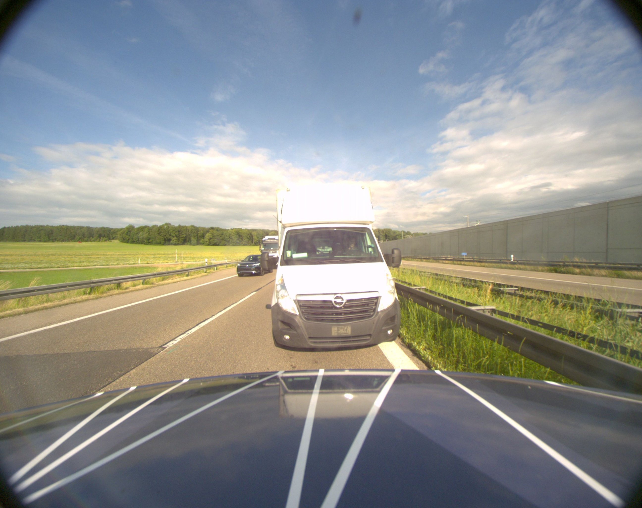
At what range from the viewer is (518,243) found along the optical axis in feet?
91.4

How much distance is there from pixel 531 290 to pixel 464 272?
858 cm

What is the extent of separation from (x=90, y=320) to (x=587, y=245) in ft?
112

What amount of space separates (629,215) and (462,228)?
20.8 metres

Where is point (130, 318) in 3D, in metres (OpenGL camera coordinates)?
(-5.56, -1.80, -6.54)

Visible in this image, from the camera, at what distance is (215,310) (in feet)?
23.0

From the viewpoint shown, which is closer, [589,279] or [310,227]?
[310,227]

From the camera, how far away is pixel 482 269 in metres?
21.5

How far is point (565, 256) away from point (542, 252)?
7421mm

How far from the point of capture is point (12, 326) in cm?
614

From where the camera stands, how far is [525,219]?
87.7ft

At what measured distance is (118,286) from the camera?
11.0m

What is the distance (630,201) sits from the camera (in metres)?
17.8

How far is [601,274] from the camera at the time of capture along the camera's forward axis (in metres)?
14.7

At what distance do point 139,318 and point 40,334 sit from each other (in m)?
1.85

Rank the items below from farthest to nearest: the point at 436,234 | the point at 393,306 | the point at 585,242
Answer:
the point at 436,234, the point at 585,242, the point at 393,306

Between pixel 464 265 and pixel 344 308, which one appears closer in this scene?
pixel 344 308

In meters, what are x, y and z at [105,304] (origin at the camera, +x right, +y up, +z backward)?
(-8.28, -1.84, -8.59)

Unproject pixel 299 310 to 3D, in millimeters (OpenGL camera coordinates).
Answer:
(-305, -727, -3020)

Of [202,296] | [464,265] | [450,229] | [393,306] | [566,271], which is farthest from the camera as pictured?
[450,229]

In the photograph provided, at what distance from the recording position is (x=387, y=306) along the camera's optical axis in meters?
3.32

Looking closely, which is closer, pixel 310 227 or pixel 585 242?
pixel 310 227

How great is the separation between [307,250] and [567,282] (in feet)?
51.1
